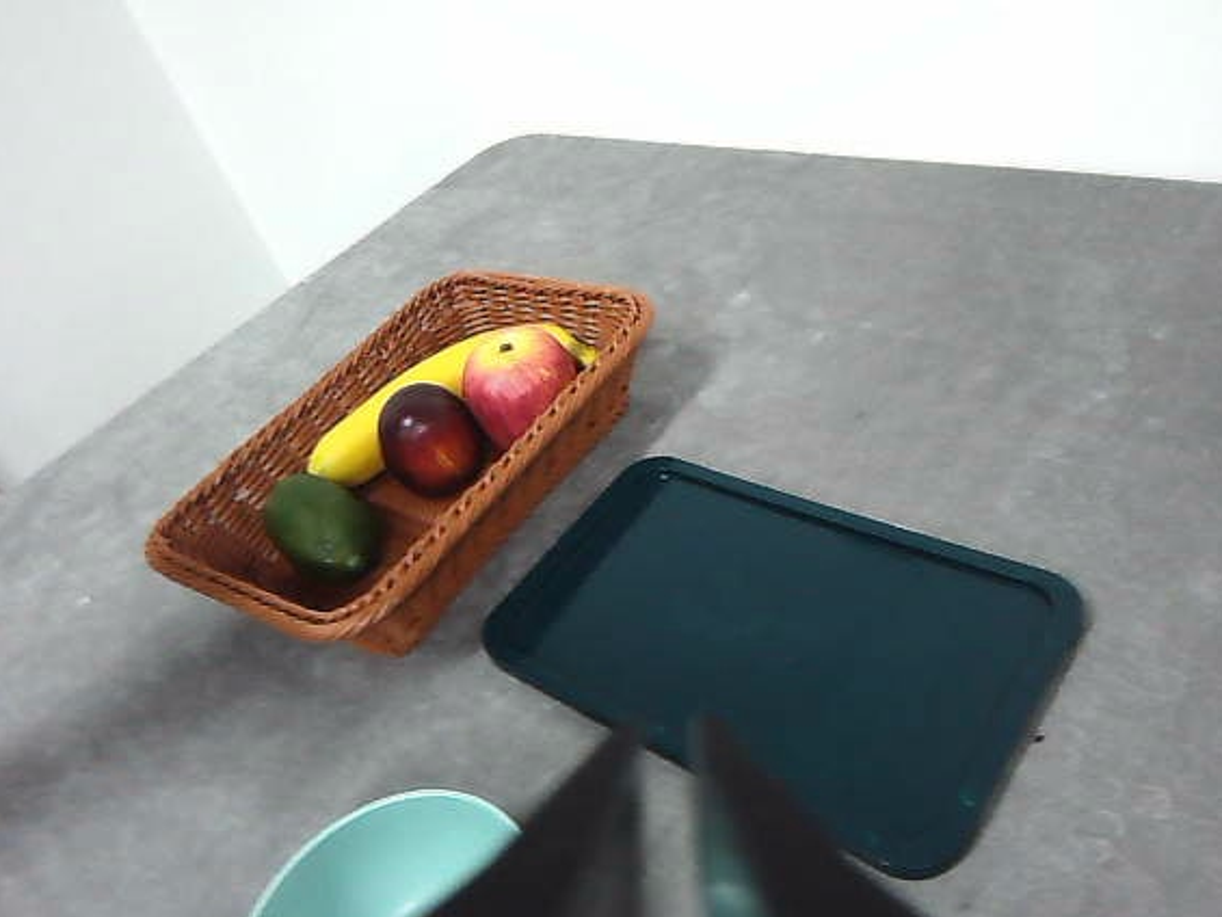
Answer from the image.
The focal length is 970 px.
Width of the avocado please. Answer in millimetres. Format: JSON
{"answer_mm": 53}
Need to know the nearer one: the banana or the dark green tray. Format: JSON
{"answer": "dark green tray"}
How long is it, the avocado? Answer in millimetres. Format: JSON
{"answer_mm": 79}
What's the distance to the dark maroon fruit from the camera position? Answer in millimetres. Format: JSON
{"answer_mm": 572}
